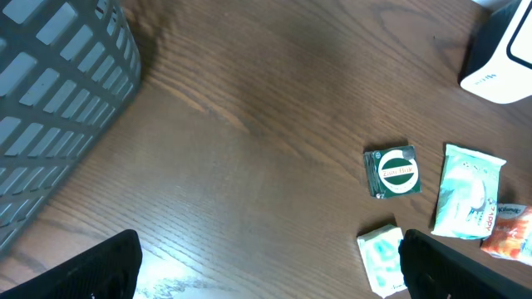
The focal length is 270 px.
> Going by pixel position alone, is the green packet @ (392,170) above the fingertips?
Yes
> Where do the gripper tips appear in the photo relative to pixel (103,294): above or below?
Above
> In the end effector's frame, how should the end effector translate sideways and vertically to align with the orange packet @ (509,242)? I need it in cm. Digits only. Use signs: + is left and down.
[-31.4, 18.7]
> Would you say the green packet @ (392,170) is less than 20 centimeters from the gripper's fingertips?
No
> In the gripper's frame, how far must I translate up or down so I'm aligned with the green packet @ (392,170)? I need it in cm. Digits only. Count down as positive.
10.3
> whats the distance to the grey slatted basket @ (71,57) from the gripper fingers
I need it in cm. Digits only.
18.6
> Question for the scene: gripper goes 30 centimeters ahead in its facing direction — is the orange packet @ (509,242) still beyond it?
No
